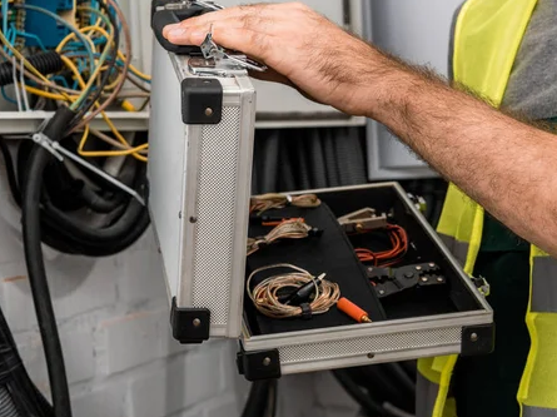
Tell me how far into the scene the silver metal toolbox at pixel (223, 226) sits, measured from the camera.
The camera is 95.3 centimetres from the silver metal toolbox at pixel (223, 226).
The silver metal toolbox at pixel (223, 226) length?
That's around 34.0 centimetres.
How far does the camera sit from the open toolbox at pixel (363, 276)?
Around 113.3 centimetres.
